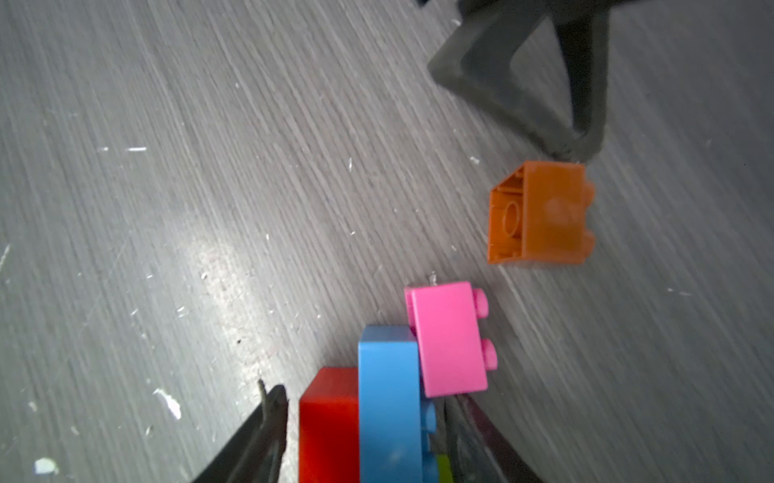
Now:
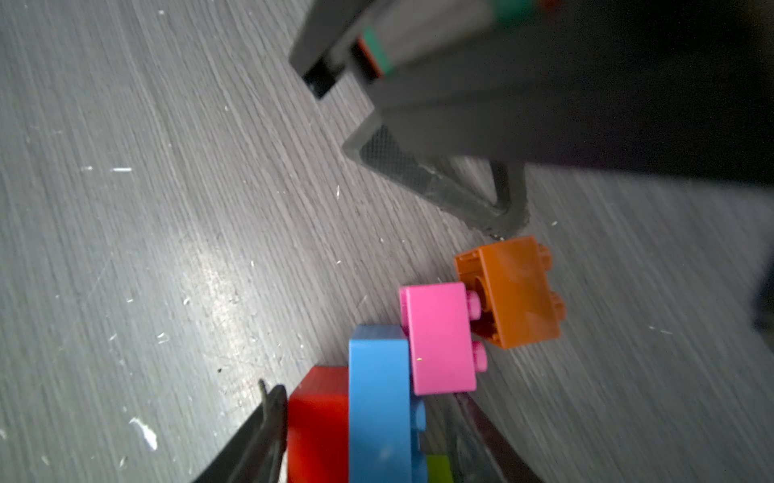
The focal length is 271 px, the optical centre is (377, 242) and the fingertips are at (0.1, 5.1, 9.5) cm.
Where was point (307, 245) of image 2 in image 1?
[321, 217]
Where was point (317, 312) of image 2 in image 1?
[333, 283]
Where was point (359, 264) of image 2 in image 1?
[373, 234]
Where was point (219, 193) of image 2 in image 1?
[233, 169]
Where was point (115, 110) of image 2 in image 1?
[128, 91]
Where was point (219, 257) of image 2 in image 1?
[234, 232]
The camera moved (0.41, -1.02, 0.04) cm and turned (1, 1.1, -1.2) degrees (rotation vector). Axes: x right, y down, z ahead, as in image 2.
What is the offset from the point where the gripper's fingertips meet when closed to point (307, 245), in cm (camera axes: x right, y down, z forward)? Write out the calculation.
Match in image 1: (321, 217)
Lens distortion: small, but non-square pixels can throw off triangulation
Estimated depth ≈ 12.4 cm
Right of the camera = (x - centre x) × depth / focal length = (307 - 377) × 12.4 / 271 = -3.2 cm
Down from the camera = (y - centre y) × depth / focal length = (245 - 242) × 12.4 / 271 = 0.1 cm
Offset = (right, down, depth) - fingertips = (-3.2, 0.1, 12.4) - (0.1, 5.1, 9.5) = (-3.3, -5.0, 2.9) cm
Is that point where the fingertips would close? no
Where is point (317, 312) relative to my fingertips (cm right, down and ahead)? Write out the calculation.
Match in image 1: (333, 283)
Lens distortion: small
Without the rotation = (333, 283) rotated by (-1, -1.1, 1.2) degrees = (327, 287)
Parallax in y = 287 - 312 = -25 px
Pixels from centre = 287 - 242 = 45 px
Depth = (focal length × move down - pixels from centre × move ahead) / parallax = (271 × (-1.02) - 45 × 0.04) / (-25) = (-276.42 - 1.8) / (-25) = -278.22 / (-25) = 11.1 cm
Right of the camera ≈ -2.4 cm
Down from the camera ≈ 2.7 cm
Offset = (right, down, depth) - fingertips = (-2.4, 2.7, 11.1) - (0.1, 5.1, 9.5) = (-2.5, -2.4, 1.6) cm
Is that point where the fingertips would close? no
